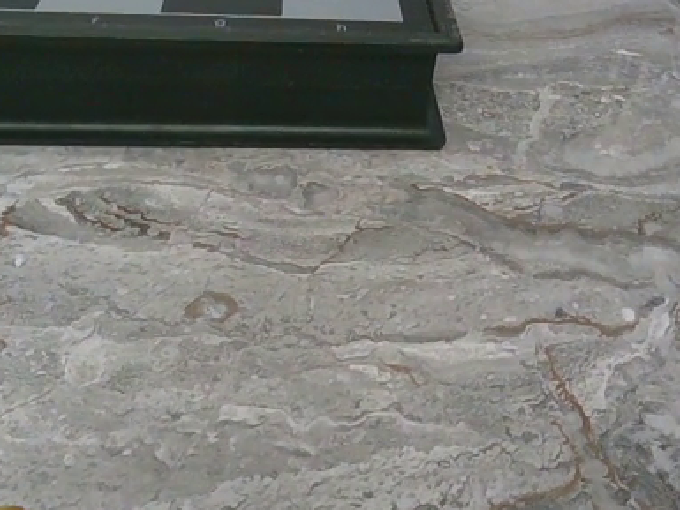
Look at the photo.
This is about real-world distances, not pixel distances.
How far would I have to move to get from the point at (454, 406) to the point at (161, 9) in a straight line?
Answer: about 6.3 inches
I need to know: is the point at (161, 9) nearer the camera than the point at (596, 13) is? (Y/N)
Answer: Y
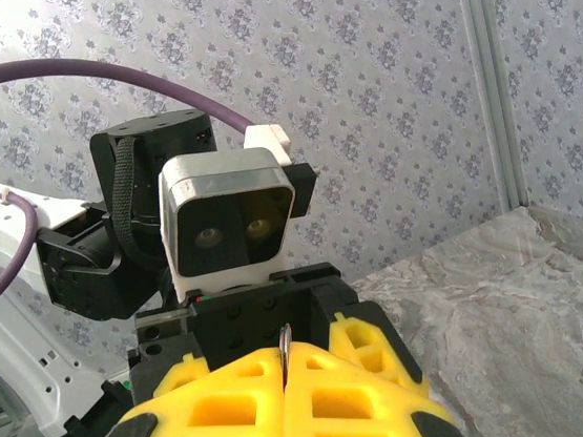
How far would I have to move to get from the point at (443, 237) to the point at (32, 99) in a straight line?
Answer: about 31.0 inches
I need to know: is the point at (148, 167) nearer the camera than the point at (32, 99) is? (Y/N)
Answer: Y
